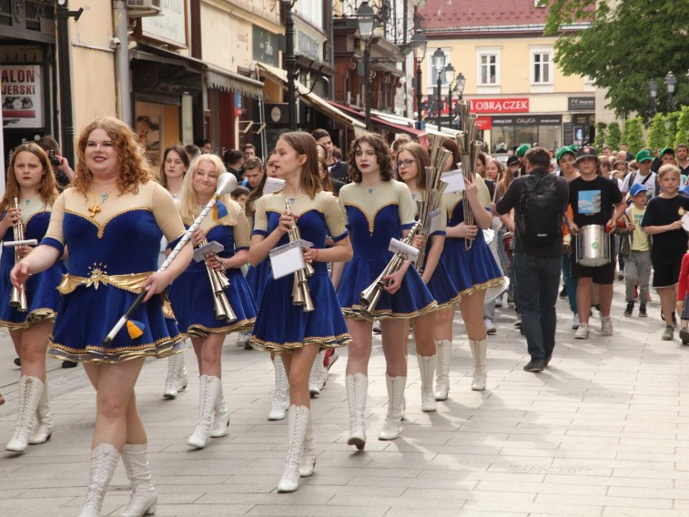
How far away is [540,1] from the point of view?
49655 millimetres

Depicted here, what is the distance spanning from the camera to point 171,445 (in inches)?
303

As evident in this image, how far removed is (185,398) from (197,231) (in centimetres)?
262

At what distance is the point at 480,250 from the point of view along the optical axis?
9.95 m

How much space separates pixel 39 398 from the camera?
25.5 feet

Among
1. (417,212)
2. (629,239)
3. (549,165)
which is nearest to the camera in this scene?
(417,212)

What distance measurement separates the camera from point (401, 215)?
7.56m

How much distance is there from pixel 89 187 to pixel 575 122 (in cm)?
7502

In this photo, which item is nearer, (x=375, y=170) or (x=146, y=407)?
(x=375, y=170)

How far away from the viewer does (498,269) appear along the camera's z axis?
33.3 feet

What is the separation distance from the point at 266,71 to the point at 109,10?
8.42 m

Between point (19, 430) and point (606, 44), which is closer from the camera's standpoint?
point (19, 430)

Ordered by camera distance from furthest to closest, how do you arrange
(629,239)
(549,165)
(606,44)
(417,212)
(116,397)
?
(606,44) > (629,239) > (549,165) > (417,212) > (116,397)

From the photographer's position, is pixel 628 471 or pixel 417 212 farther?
pixel 417 212

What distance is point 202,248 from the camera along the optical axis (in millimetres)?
7570

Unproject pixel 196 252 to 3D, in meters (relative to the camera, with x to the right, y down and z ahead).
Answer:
(-0.94, -0.04, 7.68)

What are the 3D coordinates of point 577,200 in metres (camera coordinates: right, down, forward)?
(2.46, -0.61, 12.78)

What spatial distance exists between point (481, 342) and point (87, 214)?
4.77 m

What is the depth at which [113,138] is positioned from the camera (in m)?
5.61

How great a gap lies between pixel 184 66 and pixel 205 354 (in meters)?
12.2

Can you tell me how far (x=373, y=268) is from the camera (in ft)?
24.7

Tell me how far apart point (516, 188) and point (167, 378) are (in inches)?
138

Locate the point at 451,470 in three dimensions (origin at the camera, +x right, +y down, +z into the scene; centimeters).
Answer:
(61, 121, 691)
